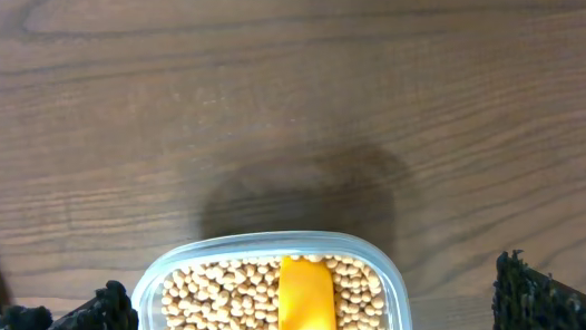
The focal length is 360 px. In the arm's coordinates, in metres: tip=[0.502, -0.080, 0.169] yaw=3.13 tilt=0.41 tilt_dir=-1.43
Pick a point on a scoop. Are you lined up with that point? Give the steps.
Scoop: pixel (308, 314)
Where the gripper would land: (314, 232)
Error right in the picture ≈ -0.003 m
Error up in the picture ≈ -0.047 m
Picture right, in the arm's axes = (cos(yaw), sin(yaw)) = (cos(3.13), sin(3.13)) = (-1.000, 0.012)
Picture up, in the arm's axes = (-sin(yaw), cos(yaw)) = (-0.012, -1.000)
Move = error right * picture right + error up * picture up = -0.003 * (-1.000, 0.012) + (-0.047) * (-0.012, -1.000) = (0.004, 0.047) m
New position = tip + move = (0.502, -0.080) + (0.004, 0.047) = (0.506, -0.033) m
Length of the move = sqrt(0.004^2 + 0.047^2) = 0.047 m
Lined up (within 0.02 m)? 0.047 >= 0.02, so no
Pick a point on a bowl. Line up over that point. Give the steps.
Bowl: pixel (275, 243)
Where the gripper would land: (314, 232)
Error right in the picture ≈ -0.022 m
Error up in the picture ≈ -0.006 m
Picture right, in the arm's axes = (cos(yaw), sin(yaw)) = (cos(3.13), sin(3.13)) = (-1.000, 0.012)
Picture up, in the arm's axes = (-sin(yaw), cos(yaw)) = (-0.012, -1.000)
Move = error right * picture right + error up * picture up = -0.022 * (-1.000, 0.012) + (-0.006) * (-0.012, -1.000) = (0.022, 0.006) m
New position = tip + move = (0.502, -0.080) + (0.022, 0.006) = (0.524, -0.074) m
Length of the move = sqrt(0.022^2 + 0.006^2) = 0.023 m
Lined up before moving (within 0.02 m)? 0.023 >= 0.02, so no
